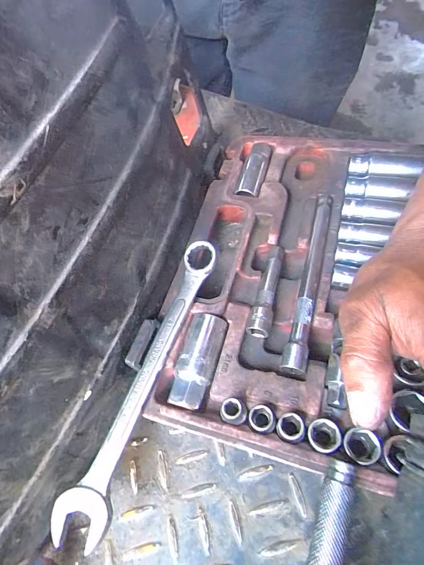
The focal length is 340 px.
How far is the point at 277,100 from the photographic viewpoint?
0.493 meters

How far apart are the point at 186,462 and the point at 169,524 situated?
0.116 ft

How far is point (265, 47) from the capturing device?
0.443m

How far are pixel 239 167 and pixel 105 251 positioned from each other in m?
0.172

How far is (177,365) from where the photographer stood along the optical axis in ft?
0.765

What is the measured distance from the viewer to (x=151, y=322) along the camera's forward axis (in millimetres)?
238

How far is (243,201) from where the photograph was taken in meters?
0.284

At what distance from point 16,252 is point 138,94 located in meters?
0.128

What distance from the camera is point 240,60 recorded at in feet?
1.534

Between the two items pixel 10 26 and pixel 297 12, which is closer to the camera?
pixel 10 26

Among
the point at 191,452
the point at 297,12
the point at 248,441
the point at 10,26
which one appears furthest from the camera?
the point at 297,12

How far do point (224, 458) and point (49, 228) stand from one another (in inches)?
6.98

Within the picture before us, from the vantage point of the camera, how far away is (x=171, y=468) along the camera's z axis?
22.7 cm

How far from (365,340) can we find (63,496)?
19.4cm

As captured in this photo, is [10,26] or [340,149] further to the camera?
[340,149]

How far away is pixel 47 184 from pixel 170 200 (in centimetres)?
10.8

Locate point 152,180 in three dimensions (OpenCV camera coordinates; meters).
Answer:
(-0.040, -0.069, 0.230)

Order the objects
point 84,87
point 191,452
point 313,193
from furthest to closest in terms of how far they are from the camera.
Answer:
point 313,193, point 191,452, point 84,87

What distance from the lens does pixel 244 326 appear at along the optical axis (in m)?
0.244

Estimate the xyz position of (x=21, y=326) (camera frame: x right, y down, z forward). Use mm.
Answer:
(-88, 20, 156)

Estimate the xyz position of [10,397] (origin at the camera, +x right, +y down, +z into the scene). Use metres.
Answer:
(-0.095, 0.054, 0.160)

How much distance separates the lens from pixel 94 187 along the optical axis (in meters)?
0.183

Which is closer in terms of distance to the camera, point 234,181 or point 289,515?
point 289,515
